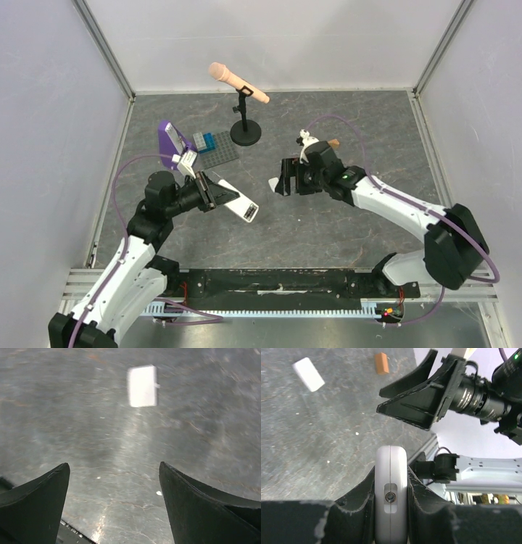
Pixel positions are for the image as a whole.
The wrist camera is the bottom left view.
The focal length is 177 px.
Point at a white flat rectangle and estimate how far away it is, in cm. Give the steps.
Position in the image: (142, 385)
Opposite edges: (142, 366), (144, 406)
Size in the image = sqrt((144 - 142)**2 + (406 - 366)**2) = 40 px
Physical size ~ 5.1 cm
Depth = focal length * physical size / size in the image = 177 * 5.1 / 40 = 22.6 cm
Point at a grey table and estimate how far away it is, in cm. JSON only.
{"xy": [45, 409], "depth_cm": 31.2}
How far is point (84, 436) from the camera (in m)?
0.286
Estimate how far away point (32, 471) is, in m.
0.359
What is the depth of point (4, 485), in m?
0.401
